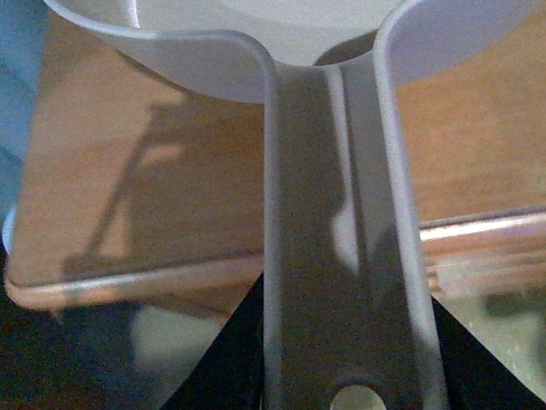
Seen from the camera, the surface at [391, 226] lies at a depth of 78 mm.
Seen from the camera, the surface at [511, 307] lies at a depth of 611 mm.
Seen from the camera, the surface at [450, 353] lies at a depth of 70 mm.
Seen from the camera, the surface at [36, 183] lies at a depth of 252 mm.
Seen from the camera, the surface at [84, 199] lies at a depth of 241 mm.
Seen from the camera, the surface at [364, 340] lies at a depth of 87 mm.
